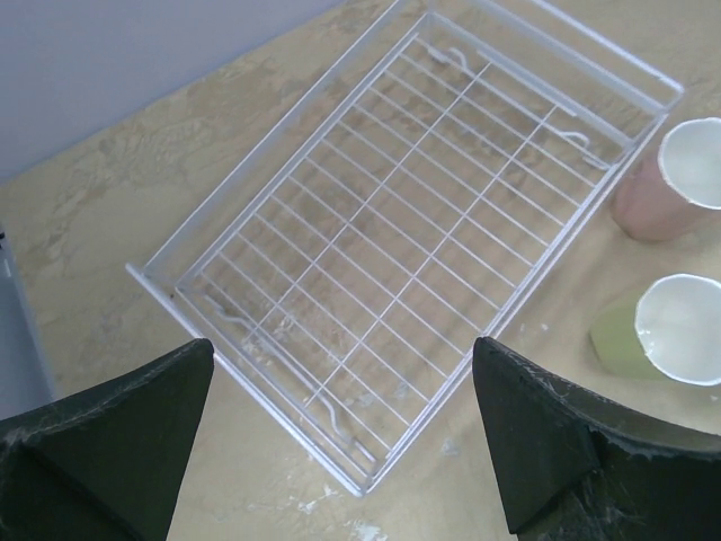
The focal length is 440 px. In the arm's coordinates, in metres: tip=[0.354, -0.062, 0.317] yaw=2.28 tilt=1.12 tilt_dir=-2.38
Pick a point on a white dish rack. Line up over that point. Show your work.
White dish rack: at (399, 214)
Going straight down, the gripper lands at: (388, 384)
Error right in the picture ≈ 0.015 m
Error up in the picture ≈ 0.180 m
Picture right, in the arm's axes = (cos(yaw), sin(yaw)) = (cos(2.28), sin(2.28)) = (-0.651, 0.759)
Picture up, in the arm's axes = (-sin(yaw), cos(yaw)) = (-0.759, -0.651)
Move = error right · picture right + error up · picture up = 0.015 · (-0.651, 0.759) + 0.180 · (-0.759, -0.651) = (-0.146, -0.106) m
Target = tip + move = (0.354, -0.062) + (-0.146, -0.106) = (0.208, -0.168) m
Length of the move = √((-0.146)² + (-0.106)²) = 0.180 m
Lined up already (within 0.02 m)? 0.180 ≥ 0.02, so no
